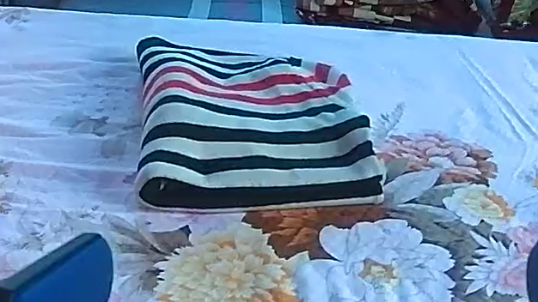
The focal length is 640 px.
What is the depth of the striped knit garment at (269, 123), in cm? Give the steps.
Real span ≈ 20.7 cm
Edge pixels: (145, 123), (370, 124)
Span in pixels = √((370 − 145)² + (124 − 123)²) = 225 px
Depth = focal length × real span / span in pixels = 640 × 20.7 / 225 = 58.9 cm
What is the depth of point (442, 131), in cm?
70.9
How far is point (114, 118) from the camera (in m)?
0.658
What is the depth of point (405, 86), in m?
0.808
